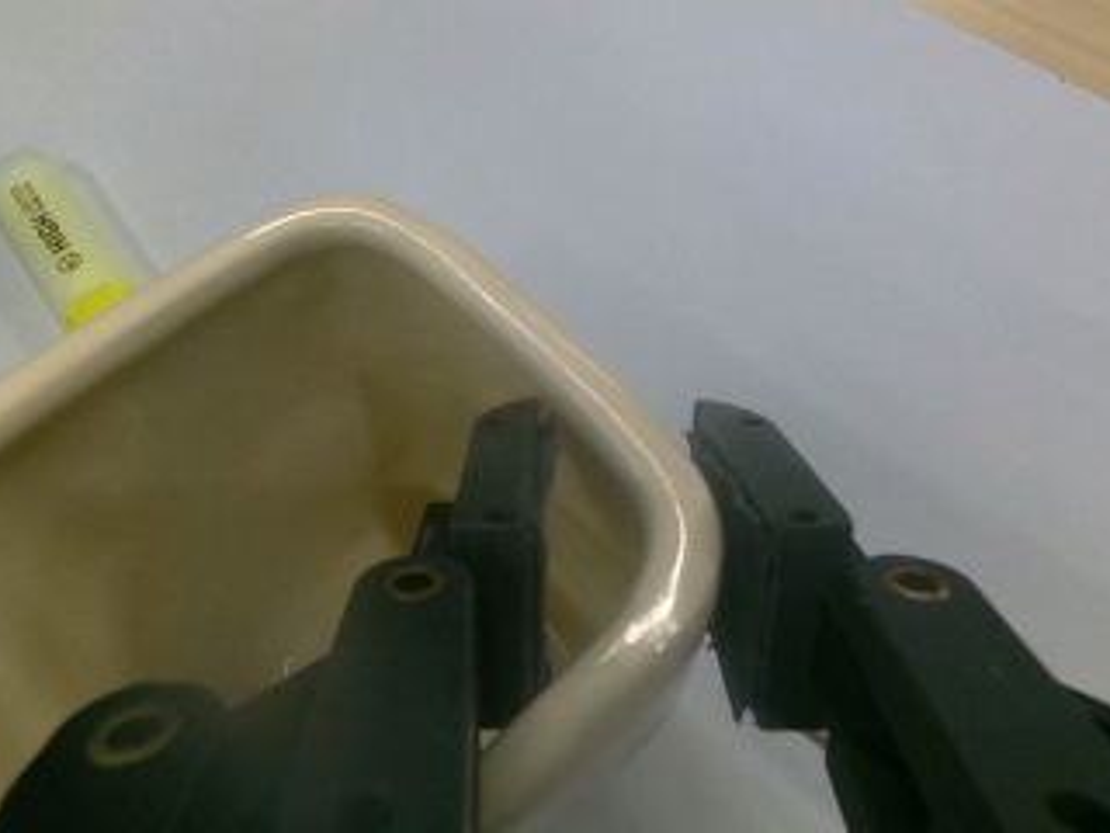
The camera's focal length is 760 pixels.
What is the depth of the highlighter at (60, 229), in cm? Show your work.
Actual size ≈ 3.1 cm
Edge pixels: (17, 257), (99, 205)
Size in pixels = √((99 − 17)² + (257 − 205)²) = 97 px
Depth = focal length × actual size ÷ size in pixels = 760 × 3.1 ÷ 97 = 24.3 cm
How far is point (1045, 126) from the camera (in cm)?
24.9
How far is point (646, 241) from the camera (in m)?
0.236
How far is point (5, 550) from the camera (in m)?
0.082
